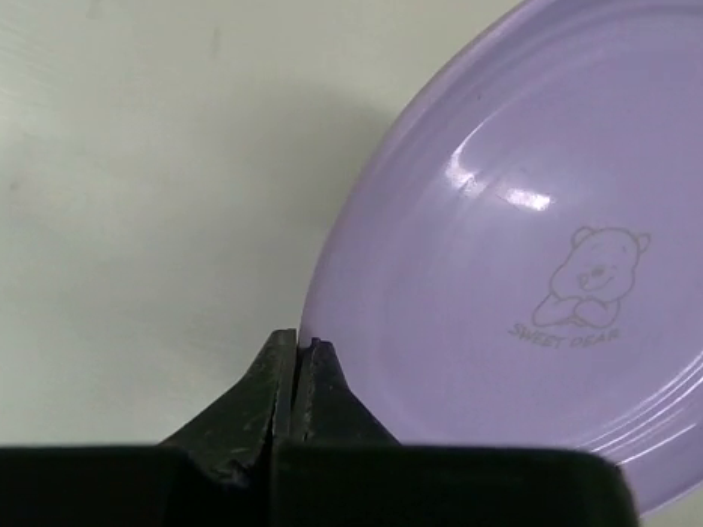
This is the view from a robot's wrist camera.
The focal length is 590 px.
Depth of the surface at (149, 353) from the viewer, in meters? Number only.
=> 0.328
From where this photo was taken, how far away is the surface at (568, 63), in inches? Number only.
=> 5.5
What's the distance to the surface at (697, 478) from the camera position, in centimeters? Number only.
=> 22.1
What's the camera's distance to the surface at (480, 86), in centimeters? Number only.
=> 13.3
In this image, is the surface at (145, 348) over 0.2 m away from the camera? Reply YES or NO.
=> YES.
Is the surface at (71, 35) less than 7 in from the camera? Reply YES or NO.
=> NO.
